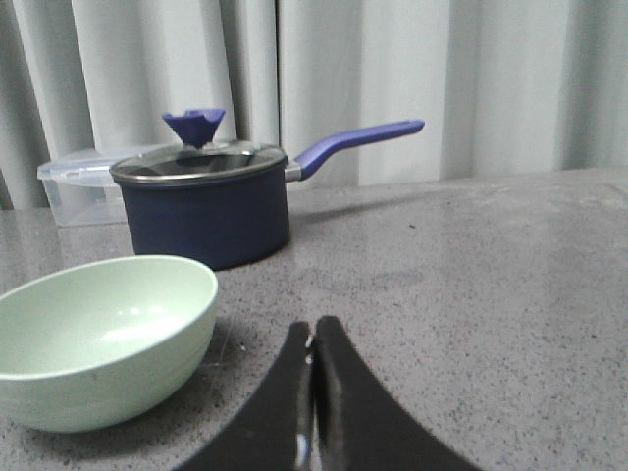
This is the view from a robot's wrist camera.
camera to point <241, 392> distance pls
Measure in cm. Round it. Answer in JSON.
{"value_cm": 28}

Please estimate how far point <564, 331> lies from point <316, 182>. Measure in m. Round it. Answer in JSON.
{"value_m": 0.45}

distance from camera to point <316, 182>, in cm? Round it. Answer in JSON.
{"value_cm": 71}

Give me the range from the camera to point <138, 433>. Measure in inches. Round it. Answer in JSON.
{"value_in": 10}

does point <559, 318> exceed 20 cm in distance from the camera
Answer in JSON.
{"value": true}

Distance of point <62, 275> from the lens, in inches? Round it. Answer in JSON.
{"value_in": 13}

